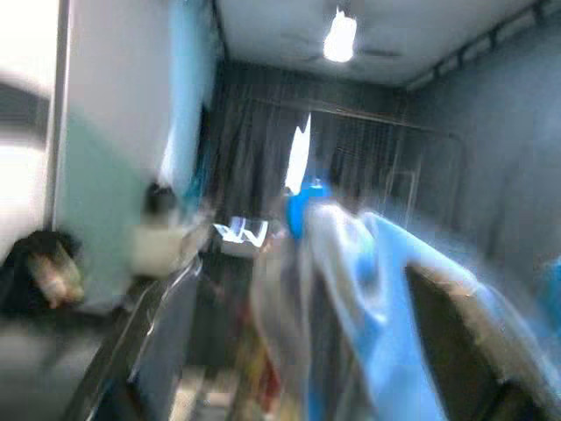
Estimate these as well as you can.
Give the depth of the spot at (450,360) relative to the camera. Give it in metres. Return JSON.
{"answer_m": 0.077}

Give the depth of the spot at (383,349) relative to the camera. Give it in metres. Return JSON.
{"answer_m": 0.110}

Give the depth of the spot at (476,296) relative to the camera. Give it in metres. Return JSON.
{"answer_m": 0.081}

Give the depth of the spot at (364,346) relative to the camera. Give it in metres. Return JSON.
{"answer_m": 0.114}

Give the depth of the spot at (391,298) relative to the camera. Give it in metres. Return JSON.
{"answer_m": 0.117}

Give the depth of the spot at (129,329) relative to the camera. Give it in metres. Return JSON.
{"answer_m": 0.076}

